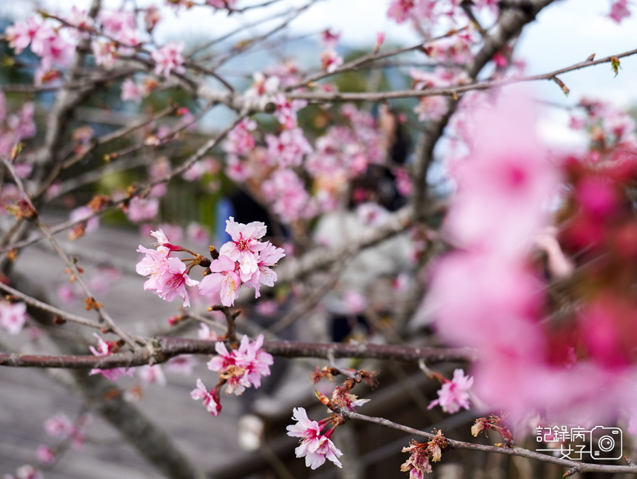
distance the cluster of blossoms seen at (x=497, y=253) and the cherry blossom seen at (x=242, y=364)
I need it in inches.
6.8 in or so.
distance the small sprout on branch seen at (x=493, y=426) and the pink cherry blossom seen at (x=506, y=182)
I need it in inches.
5.8 in or so.
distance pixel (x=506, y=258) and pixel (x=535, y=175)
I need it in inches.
0.9 in or so.
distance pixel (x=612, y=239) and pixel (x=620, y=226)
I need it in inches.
0.2 in or so.
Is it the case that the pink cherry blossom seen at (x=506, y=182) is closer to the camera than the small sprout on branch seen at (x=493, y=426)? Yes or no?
yes
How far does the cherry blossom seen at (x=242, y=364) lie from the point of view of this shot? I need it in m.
Depth: 0.308 m.
